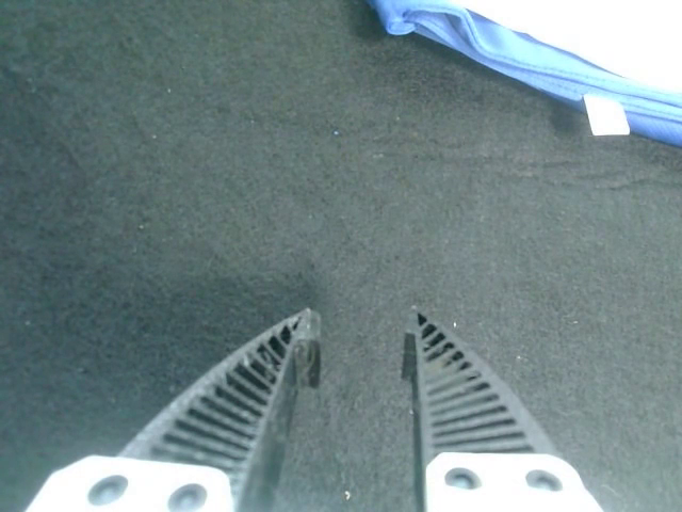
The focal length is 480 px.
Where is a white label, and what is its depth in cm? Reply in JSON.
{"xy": [607, 116], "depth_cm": 20.6}
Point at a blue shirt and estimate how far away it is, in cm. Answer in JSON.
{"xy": [501, 44], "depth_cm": 19.4}
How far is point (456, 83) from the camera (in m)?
0.214
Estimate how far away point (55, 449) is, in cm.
14.2
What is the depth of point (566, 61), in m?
0.197
